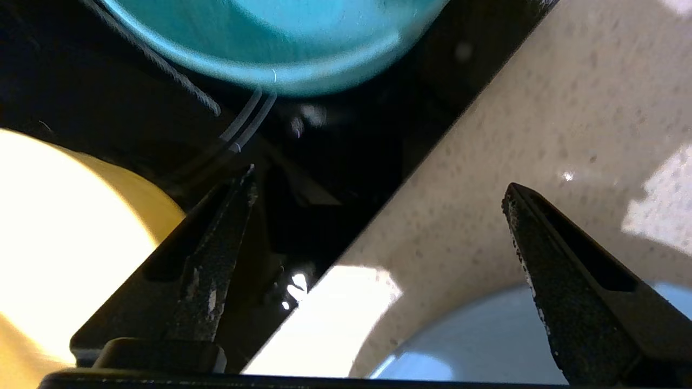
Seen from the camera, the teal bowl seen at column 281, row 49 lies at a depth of 14 cm.
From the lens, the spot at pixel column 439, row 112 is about 14 cm away.
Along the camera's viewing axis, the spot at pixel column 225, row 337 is 16 cm out.
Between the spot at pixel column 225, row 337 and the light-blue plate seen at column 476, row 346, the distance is 11 cm.
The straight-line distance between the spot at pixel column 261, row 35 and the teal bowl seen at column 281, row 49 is 1 cm.
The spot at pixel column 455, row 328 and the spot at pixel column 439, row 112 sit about 8 cm from each other.
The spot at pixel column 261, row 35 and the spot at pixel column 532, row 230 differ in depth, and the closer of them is the spot at pixel column 532, row 230.
